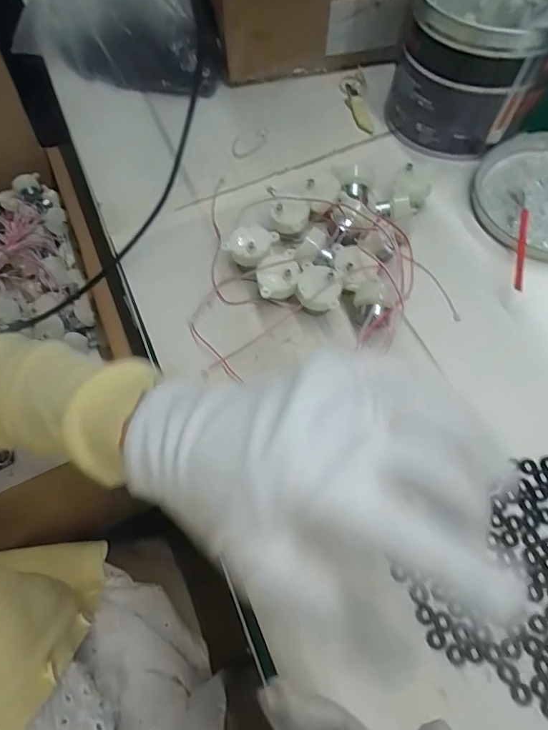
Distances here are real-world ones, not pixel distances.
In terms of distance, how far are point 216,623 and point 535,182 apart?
50.5 centimetres

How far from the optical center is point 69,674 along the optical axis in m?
0.240

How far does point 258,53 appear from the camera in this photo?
439mm

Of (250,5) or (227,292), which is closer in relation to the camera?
(227,292)

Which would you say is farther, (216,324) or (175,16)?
(175,16)

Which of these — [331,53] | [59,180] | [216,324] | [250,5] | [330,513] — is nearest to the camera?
[330,513]

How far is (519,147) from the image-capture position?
1.334 feet

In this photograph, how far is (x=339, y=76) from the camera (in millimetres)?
465

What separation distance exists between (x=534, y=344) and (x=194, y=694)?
15.43 inches

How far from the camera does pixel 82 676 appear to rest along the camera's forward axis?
0.246 metres

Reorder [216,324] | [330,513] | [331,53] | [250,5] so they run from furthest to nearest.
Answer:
[331,53] > [250,5] > [216,324] > [330,513]

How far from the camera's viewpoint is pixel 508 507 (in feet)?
0.923

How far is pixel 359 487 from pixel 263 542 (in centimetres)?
4.0

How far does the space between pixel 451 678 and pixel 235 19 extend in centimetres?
53.2

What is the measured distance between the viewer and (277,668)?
0.161m

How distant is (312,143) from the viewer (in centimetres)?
41.8

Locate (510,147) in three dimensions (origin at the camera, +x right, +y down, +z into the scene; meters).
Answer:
(0.201, -0.187, 0.407)

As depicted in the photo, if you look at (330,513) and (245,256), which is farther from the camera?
(245,256)

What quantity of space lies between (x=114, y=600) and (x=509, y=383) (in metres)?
0.355

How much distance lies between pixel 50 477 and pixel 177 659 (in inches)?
7.61

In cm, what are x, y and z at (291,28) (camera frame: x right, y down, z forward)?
(1.3, -31.8, 42.8)

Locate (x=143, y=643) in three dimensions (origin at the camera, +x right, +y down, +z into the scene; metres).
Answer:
(-0.112, 0.236, 0.346)

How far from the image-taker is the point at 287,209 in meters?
0.353
